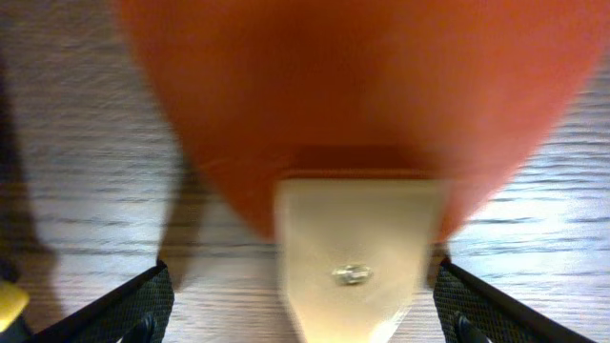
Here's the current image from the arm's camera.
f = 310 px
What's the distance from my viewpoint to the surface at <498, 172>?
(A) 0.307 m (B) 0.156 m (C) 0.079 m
(C) 0.079 m
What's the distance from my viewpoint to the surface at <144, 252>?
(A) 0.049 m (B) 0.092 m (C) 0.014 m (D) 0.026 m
(B) 0.092 m
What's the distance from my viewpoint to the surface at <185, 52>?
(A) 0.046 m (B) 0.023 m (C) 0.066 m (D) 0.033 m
(C) 0.066 m
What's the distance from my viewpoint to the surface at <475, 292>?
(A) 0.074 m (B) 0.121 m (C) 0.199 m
(A) 0.074 m
